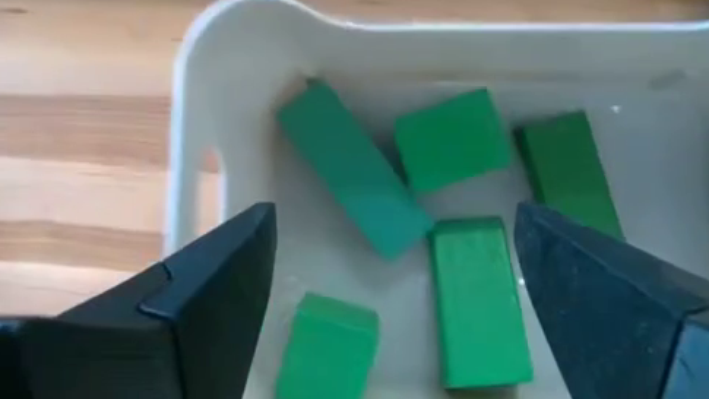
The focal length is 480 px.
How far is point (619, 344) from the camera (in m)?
0.071
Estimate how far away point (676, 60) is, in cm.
16.4
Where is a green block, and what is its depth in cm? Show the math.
Pixel: (484, 342)
Opposite edges: (437, 306), (518, 298)
Size in the image = √((518 − 437)² + (306 − 298)²) = 81 px
Real size ≈ 3.0 cm
Distance = focal length × real size ÷ size in the image = 480 × 3.0 ÷ 81 = 17.8 cm
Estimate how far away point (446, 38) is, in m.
0.152
